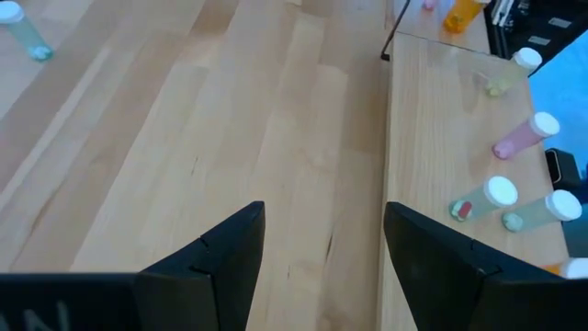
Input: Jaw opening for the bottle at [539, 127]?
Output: 0.024 m
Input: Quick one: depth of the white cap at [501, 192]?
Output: 0.250 m
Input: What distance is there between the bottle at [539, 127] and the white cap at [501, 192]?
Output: 0.099 m
